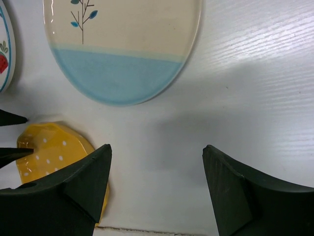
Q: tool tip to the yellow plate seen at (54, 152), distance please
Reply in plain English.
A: Looks like 24.8 cm.
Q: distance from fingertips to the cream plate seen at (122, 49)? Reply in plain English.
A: 13.8 cm in a straight line.
